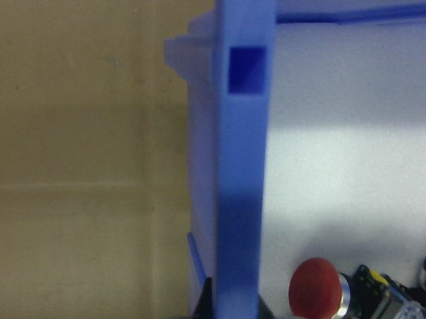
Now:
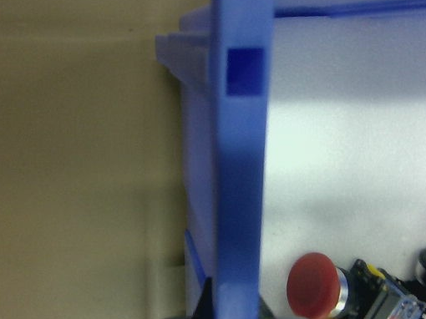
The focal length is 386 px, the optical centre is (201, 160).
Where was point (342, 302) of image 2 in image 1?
moved
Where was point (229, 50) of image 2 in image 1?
moved
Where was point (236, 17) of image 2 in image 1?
moved
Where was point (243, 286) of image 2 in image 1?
moved
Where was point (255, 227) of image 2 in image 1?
on the gripper
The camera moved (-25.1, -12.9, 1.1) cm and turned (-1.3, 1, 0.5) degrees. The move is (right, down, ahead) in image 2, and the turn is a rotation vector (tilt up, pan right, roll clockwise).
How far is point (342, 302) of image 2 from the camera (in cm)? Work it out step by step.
Same point in image 1: it moved, so can't triangulate
Depth by eye ≈ 21.9 cm
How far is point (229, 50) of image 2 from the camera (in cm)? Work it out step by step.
Same point in image 1: it moved, so can't triangulate
Depth by eye ≈ 8.9 cm
